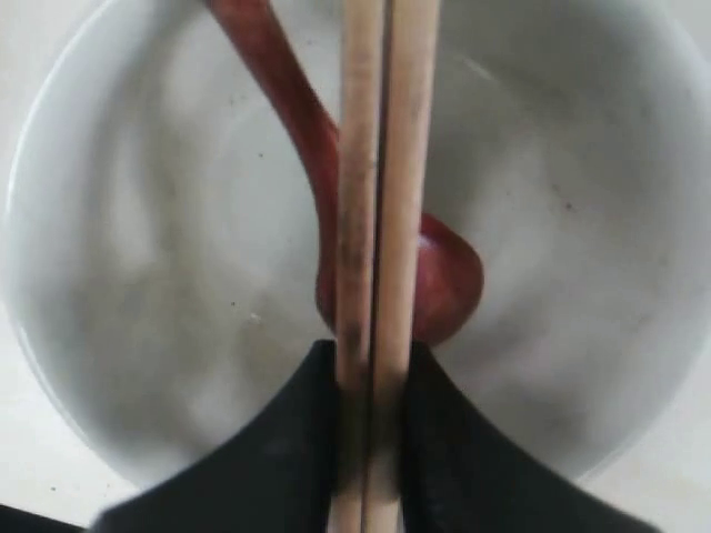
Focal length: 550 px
[request] How far away does the dark red wooden spoon @ (444, 284) sit from the point where this was shot in centimeters?
[reply] around 12.8 cm
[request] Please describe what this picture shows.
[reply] A pair of light wooden sticks, apparently held between dark gripper fingers, is seen above a white bowl with a dark red spoon in it, on a pale surface.
[request] which is deeper pixel (258, 422) or the white bowl @ (578, 199)
[reply] the white bowl @ (578, 199)
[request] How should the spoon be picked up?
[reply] Grasp it gently by the handle.
[request] need distance the dark red wooden spoon @ (444, 284) to pixel (190, 242)
[centimeters]
[reply] around 6.6 cm
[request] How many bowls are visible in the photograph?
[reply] There is one bowl.
[request] How far away from the viewer does pixel (460, 350) sit in centimeters?
[reply] around 15.6 cm
